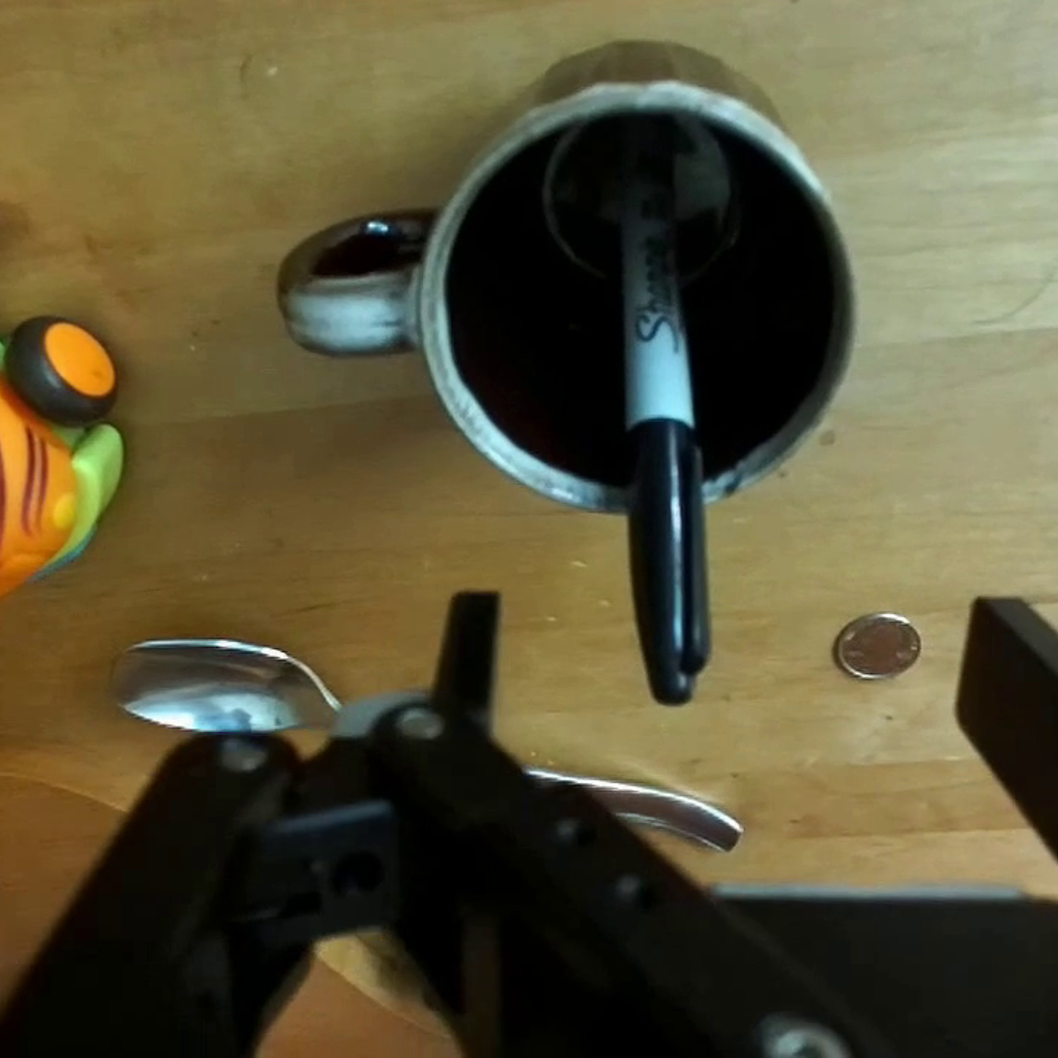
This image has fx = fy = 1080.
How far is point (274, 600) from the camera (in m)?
0.329
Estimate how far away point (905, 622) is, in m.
0.313
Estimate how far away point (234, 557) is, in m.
0.322
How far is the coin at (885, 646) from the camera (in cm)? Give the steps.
Real size ≈ 2.6 cm
Edge pixels: (832, 646), (922, 646)
Size in the image = 922 - 832 = 90 px
Distance from the camera = focal length · real size / size in the image = 1080 · 2.6 / 90 = 31.2 cm
